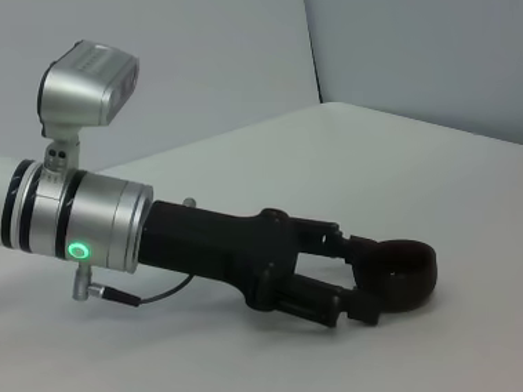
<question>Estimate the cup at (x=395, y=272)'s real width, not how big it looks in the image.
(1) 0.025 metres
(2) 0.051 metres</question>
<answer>2</answer>
